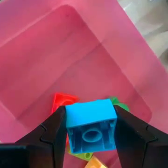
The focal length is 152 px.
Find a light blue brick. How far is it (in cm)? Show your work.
Location: (90, 125)
Opposite edges: (89, 101), (95, 152)
Apparent size = √((95 − 89)² + (152 − 101)²) = 51 px
Real size ≈ 3.5 cm
Distance from the camera = focal length × real size / apparent size = 152 × 3.5 / 51 = 10.4 cm
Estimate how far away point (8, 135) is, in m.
0.19
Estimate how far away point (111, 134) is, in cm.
9.7
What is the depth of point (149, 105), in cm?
25.1
